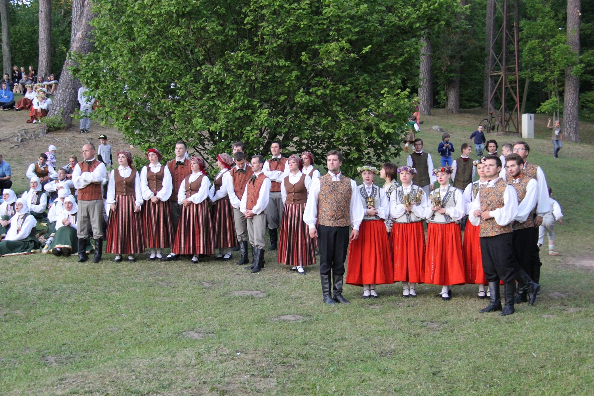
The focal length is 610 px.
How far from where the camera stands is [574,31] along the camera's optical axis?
2509 centimetres

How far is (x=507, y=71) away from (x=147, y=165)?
2210 centimetres

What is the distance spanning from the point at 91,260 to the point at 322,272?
407cm

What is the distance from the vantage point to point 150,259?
9.05 m

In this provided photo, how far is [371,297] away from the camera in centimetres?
684

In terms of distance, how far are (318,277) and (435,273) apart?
5.99ft

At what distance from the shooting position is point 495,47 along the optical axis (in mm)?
36375

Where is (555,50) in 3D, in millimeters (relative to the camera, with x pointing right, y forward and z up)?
(11063, 25906, 6333)

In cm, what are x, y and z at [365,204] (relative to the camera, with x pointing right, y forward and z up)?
(77, 683, -7)

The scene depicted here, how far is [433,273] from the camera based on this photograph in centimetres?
668

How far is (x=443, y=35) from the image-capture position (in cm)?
2994

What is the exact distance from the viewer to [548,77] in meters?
27.5

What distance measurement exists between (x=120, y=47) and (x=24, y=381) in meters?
7.21

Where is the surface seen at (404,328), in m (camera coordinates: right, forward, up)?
(1.00, 5.65, -1.22)

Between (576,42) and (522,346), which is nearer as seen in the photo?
(522,346)

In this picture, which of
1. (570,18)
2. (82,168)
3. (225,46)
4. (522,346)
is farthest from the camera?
(570,18)

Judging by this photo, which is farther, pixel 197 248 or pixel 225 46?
pixel 225 46

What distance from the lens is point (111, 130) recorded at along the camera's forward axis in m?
18.9

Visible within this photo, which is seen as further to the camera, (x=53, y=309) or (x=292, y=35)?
(x=292, y=35)

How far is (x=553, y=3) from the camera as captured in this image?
31562 millimetres

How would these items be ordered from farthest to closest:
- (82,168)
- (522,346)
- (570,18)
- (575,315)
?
(570,18)
(82,168)
(575,315)
(522,346)

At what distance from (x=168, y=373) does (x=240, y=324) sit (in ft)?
4.44

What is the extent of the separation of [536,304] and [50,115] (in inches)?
600
